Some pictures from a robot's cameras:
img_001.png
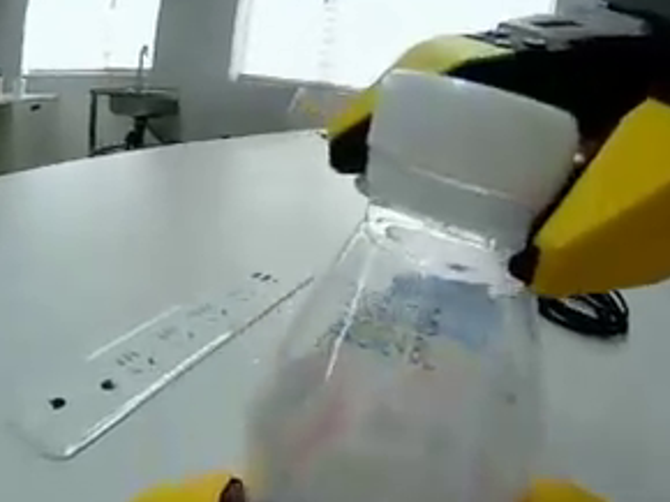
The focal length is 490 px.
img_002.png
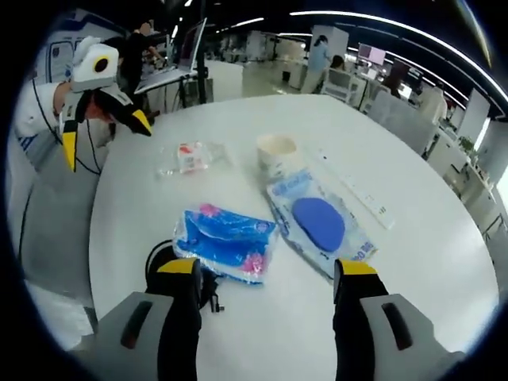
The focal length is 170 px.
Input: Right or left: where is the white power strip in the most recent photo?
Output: right
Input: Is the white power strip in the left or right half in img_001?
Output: left
